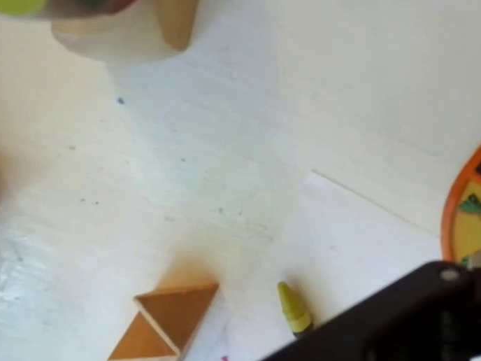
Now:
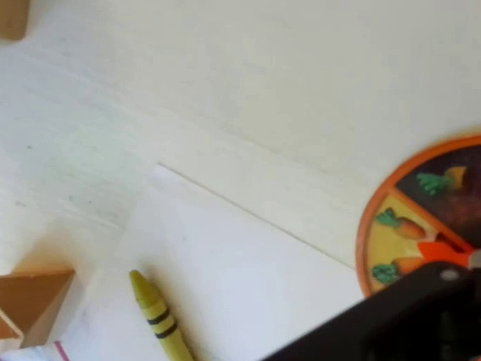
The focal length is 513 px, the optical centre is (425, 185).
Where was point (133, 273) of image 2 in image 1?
[281, 285]
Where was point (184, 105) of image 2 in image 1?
[343, 110]
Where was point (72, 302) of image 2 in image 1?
[214, 318]
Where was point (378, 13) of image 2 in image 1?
out of view
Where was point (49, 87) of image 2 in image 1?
[208, 97]
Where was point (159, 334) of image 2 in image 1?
hidden
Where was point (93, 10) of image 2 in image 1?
[258, 17]
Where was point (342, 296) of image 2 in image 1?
out of view
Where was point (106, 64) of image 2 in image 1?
[268, 71]
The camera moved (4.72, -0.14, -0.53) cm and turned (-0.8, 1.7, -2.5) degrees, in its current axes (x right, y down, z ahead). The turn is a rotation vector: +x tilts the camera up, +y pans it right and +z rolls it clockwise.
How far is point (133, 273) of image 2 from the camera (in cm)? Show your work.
Same point in image 1: (281, 285)
Lens distortion: small
Corrected for the turn = (281, 285) rotated by (0.8, -1.7, 2.5) degrees = (261, 272)
Parallax in x = 261 - 133 = 128 px
Pixels from centre = 261 - 425 = -164 px
Depth = (focal length × move right - pixels from centre × move ahead) / parallax = (513 × 4.72 - (-164) × (-0.53)) / 128 = (2421.36 - 86.92) / 128 = 2334.44 / 128 = 18.2 cm
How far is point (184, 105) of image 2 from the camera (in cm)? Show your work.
Same point in image 1: (343, 110)
Lens distortion: small
Corrected for the turn = (343, 110) rotated by (0.8, -1.7, 2.5) degrees = (331, 98)
Parallax in x = 331 - 184 = 147 px
Pixels from centre = 331 - 425 = -94 px
Depth = (focal length × move right - pixels from centre × move ahead) / parallax = (513 × 4.72 - (-94) × (-0.53)) / 147 = (2421.36 - 49.82) / 147 = 2371.54 / 147 = 16.1 cm
